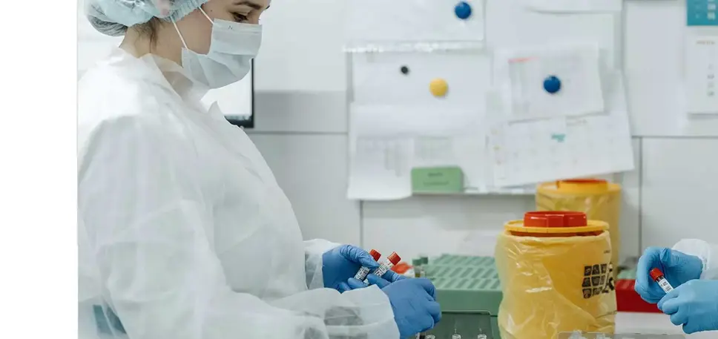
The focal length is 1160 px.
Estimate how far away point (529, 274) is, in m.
2.049
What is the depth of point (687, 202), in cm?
275.8
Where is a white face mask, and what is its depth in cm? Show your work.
Pixel: (223, 53)
Endpoints: (190, 74), (261, 29)
Size in the image = √((261 − 190)² + (74 − 29)²) = 84 px
Physical size ≈ 14.2 cm
Distance from the camera = focal length × physical size ÷ size in the image = 1160 × 14.2 ÷ 84 = 196.1 cm
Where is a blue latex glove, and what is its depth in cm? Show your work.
Pixel: (670, 270)
Endpoints: (636, 282), (699, 258)
Size in the image = √((699 − 636)² + (282 − 258)²) = 67 px
Physical size ≈ 12.2 cm
Distance from the camera = focal length × physical size ÷ size in the image = 1160 × 12.2 ÷ 67 = 211.2 cm
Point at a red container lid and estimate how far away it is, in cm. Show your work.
Pixel: (555, 219)
Endpoints: (524, 219), (587, 219)
Size in the image = 587 − 524 = 63 px
Physical size ≈ 11.3 cm
Distance from the camera = focal length × physical size ÷ size in the image = 1160 × 11.3 ÷ 63 = 208.1 cm
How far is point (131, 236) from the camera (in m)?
1.713
